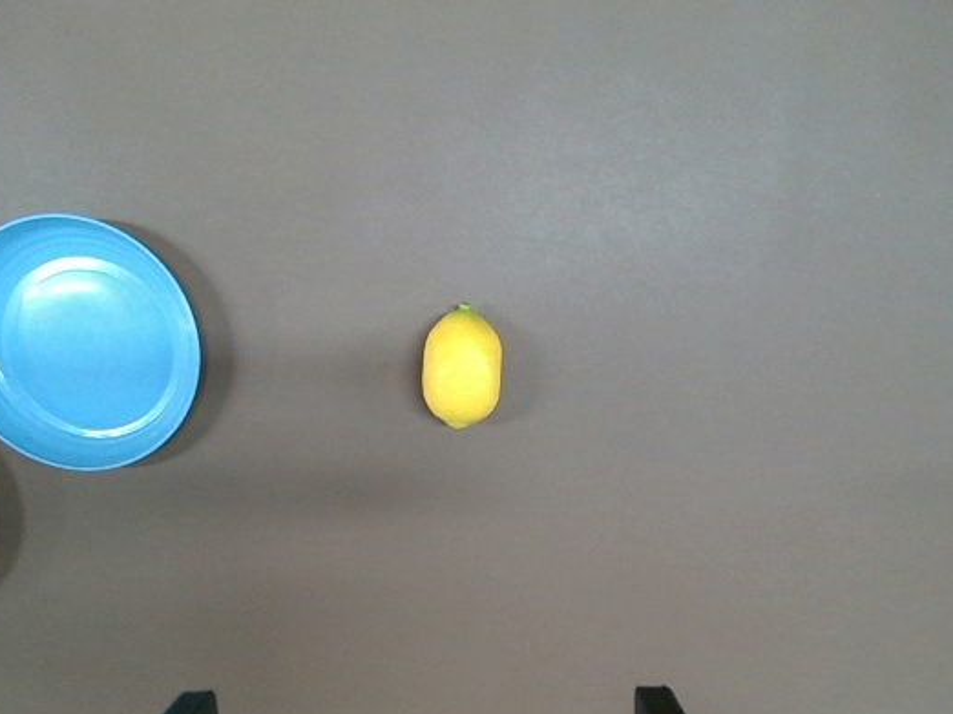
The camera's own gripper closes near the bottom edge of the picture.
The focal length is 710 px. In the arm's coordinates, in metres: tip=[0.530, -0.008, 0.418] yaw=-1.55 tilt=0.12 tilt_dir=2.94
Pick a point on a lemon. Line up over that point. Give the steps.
Lemon: pixel (464, 351)
Going straight down, the gripper lands at: (468, 408)
Offset right in the image ≈ -0.002 m
Offset up in the image ≈ 0.042 m
Image right, in the arm's axes = (cos(yaw), sin(yaw)) = (cos(-1.55), sin(-1.55)) = (0.021, -1.000)
Image up, in the arm's axes = (-sin(yaw), cos(yaw)) = (1.000, 0.021)
Move = offset right × image right + offset up × image up = -0.002 × (0.021, -1.000) + 0.042 × (1.000, 0.021) = (0.042, 0.003) m
Goal = tip + move = (0.530, -0.008) + (0.042, 0.003) = (0.572, -0.005) m
Distance to move = √(0.042² + 0.003²) = 0.042 m
Lined up to begin with (within 0.02 m)? 0.042 ≥ 0.02, so no
